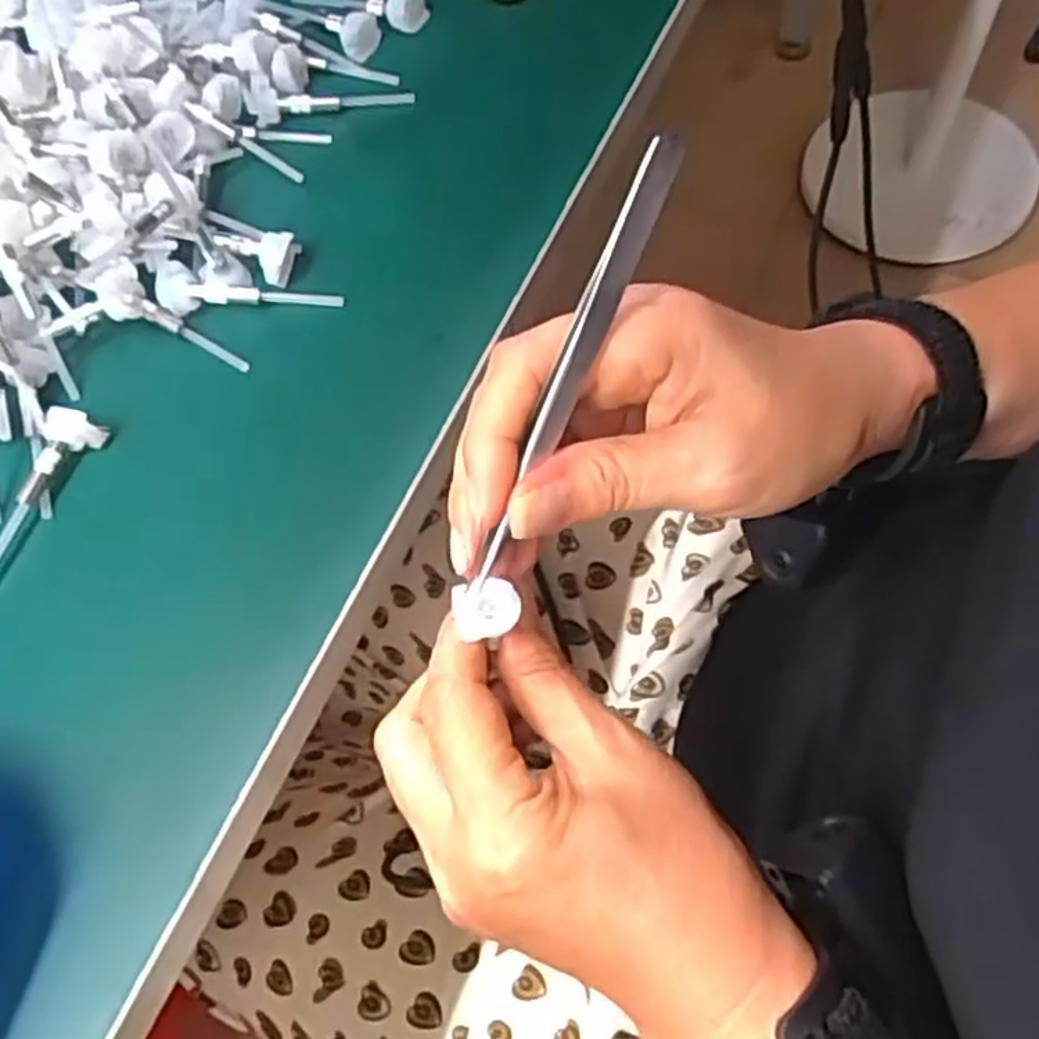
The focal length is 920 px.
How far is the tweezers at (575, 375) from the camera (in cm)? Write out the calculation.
Edge pixels: (673, 134), (479, 578)
Physical size across the line of sight ≈ 12.3 cm
Size in pixels = √((673 − 479)² + (578 − 134)²) = 485 px
Depth = focal length × physical size ÷ size in pixels = 920 × 12.3 ÷ 485 = 23.3 cm
